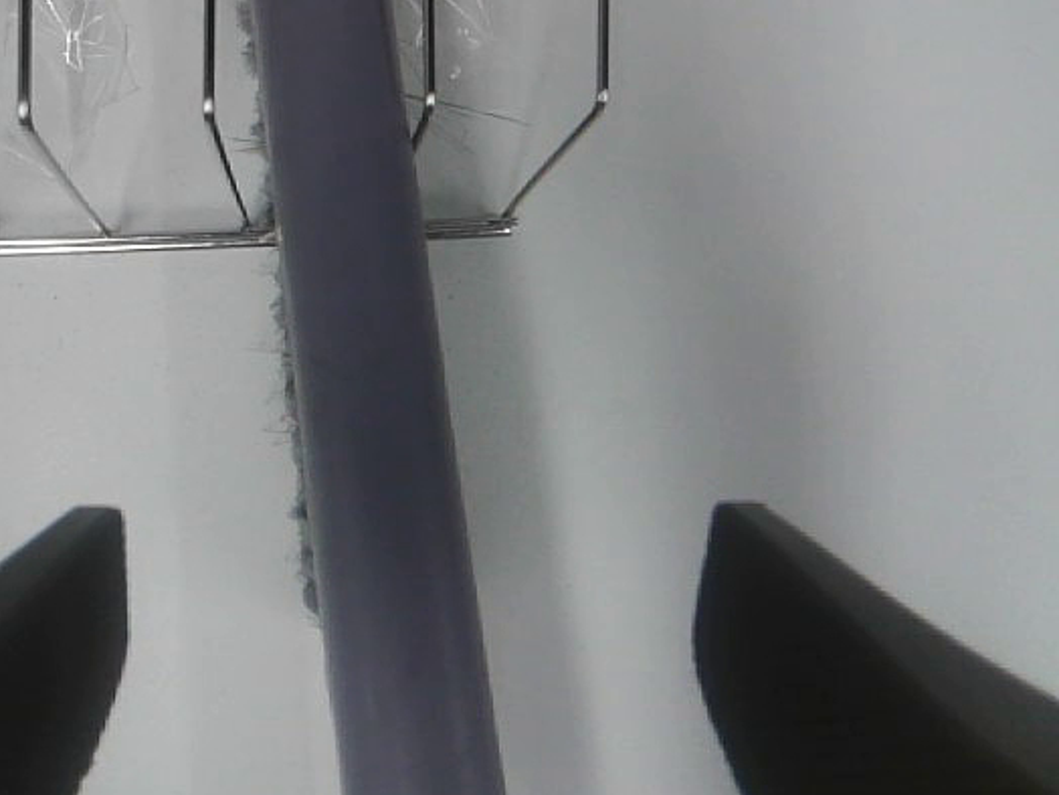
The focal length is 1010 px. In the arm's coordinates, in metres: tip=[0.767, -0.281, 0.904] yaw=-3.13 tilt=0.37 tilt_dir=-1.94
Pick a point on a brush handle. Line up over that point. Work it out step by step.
Brush handle: pixel (382, 490)
Going straight down, the gripper lands at: (354, 475)
Offset right in the picture ≈ 0.005 m
Offset up in the picture ≈ -0.003 m
Picture right, in the arm's axes = (cos(yaw), sin(yaw)) = (cos(-3.13), sin(-3.13)) = (-1.000, -0.012)
Picture up, in the arm's axes = (-sin(yaw), cos(yaw)) = (0.012, -1.000)
Move = offset right * picture right + offset up * picture up = 0.005 * (-1.000, -0.012) + (-0.003) * (0.012, -1.000) = (-0.005, 0.003) m
Target = tip + move = (0.767, -0.281) + (-0.005, 0.003) = (0.762, -0.278) m
Distance to move = sqrt((-0.005)^2 + 0.003^2) = 0.006 m
Lined up to begin with (within 0.02 m)? 0.006 < 0.02, so yes
